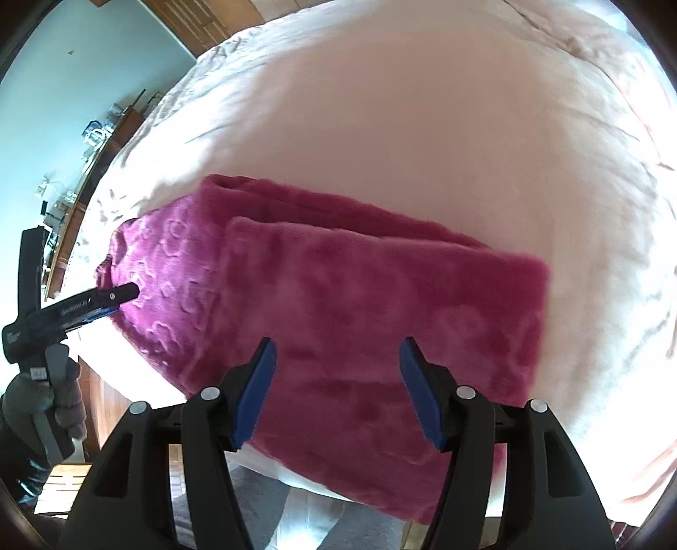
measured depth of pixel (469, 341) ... 0.144 m
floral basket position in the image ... not visible
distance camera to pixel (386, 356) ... 0.166 m
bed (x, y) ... (423, 119)
